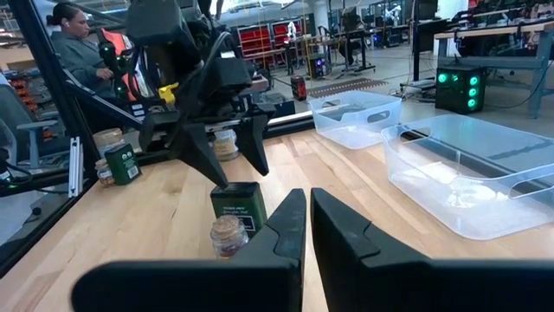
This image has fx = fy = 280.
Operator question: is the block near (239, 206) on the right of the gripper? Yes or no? no
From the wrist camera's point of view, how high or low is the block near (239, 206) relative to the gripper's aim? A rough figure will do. down: 11 cm
